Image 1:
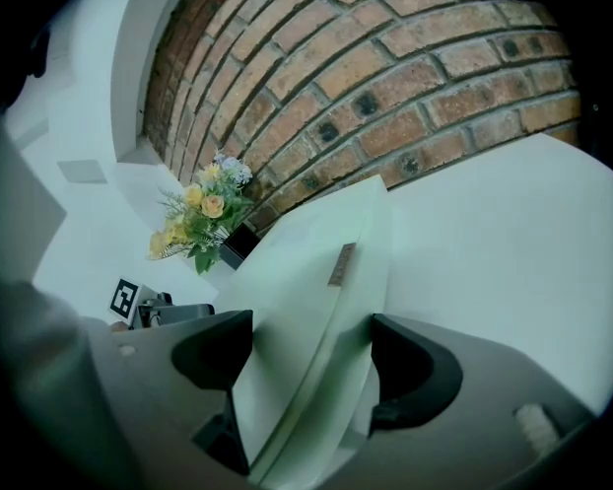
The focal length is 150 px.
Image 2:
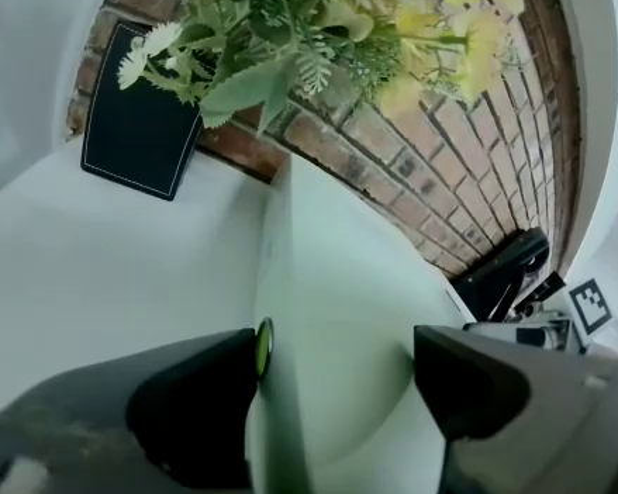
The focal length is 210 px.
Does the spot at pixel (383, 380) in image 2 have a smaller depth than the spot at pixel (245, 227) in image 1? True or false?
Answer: True
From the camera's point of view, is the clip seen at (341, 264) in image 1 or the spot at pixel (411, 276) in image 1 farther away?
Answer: The spot at pixel (411, 276) in image 1
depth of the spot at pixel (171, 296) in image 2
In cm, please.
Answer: 12.8 cm
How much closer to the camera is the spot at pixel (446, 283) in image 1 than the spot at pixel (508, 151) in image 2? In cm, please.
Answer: 22.7 cm
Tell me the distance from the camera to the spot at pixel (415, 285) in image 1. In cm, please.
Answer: 13.1 cm
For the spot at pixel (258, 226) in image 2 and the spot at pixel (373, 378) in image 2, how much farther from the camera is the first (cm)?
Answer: 15.9 cm
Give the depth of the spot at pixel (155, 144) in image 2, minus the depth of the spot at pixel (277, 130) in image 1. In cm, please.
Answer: -10.4 cm
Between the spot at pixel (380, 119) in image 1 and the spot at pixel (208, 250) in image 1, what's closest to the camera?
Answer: The spot at pixel (380, 119) in image 1
